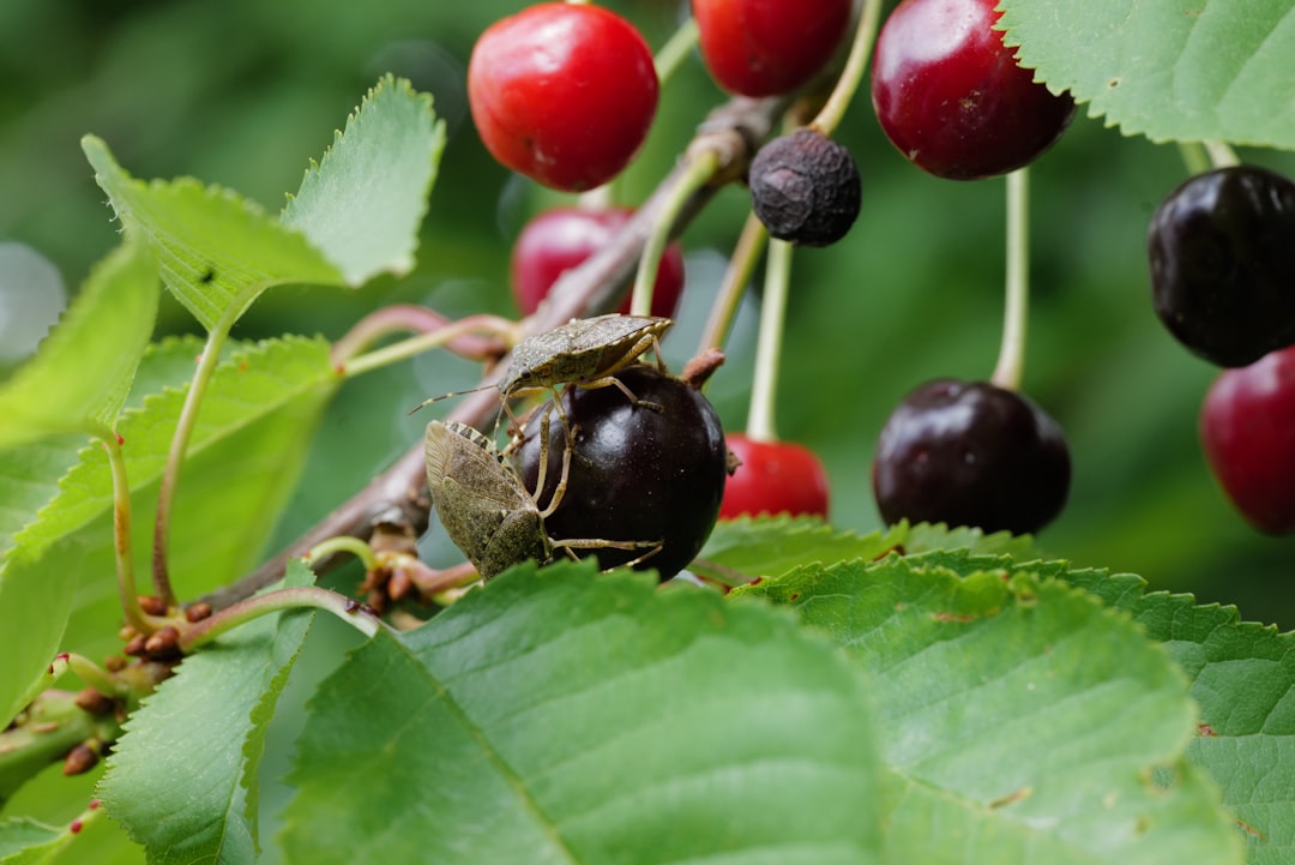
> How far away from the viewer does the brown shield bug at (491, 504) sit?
around 17.3 centimeters
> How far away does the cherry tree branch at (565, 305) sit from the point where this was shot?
around 22.2 centimeters
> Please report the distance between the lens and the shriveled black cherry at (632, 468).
around 17.0 centimeters
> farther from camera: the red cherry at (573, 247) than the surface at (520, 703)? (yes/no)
yes
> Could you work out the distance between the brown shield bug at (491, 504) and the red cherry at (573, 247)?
around 9.3 centimeters
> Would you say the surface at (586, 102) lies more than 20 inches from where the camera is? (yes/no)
no
